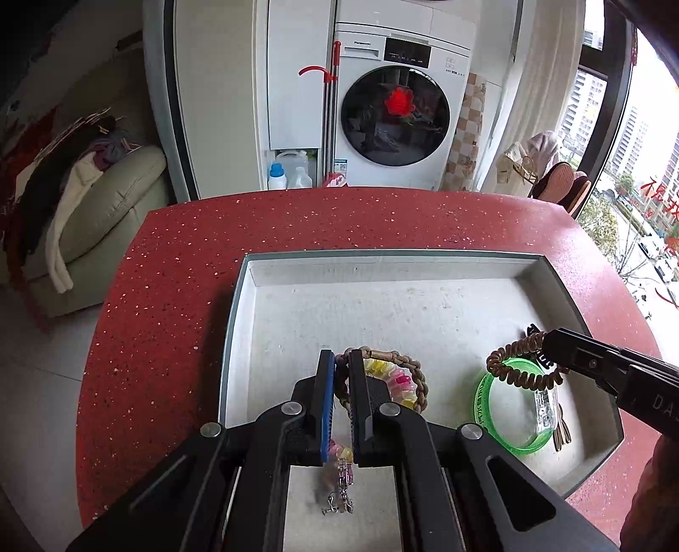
What's the distance to the washing machine at <397, 110> from the camera position (millimetres)? -> roughly 913 millimeters
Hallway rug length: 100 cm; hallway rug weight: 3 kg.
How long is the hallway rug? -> 100 cm
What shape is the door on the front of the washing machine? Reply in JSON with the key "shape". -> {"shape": "round"}
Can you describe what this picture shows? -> A black gripper reaches into a shallow tray of small items, including coiled bands and a green ring, on a speckled red table in a home with a washing machine and a bright window behind.
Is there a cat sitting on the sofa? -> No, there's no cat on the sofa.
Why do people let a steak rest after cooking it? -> Resting lets the juices settle back into the meat, so less runs out when it's cut.
